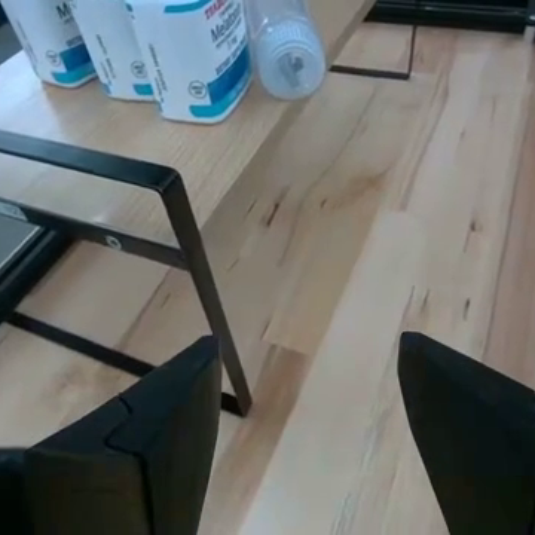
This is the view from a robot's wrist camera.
For the TCP to aim directly at the translucent bottle at column 284, row 37, the required in-plane correction is zero centimetres left and eight centimetres up.
Ignoring sideways offset, the translucent bottle at column 284, row 37 is ahead of the fingertips along the gripper's pointing direction by fourteen centimetres.
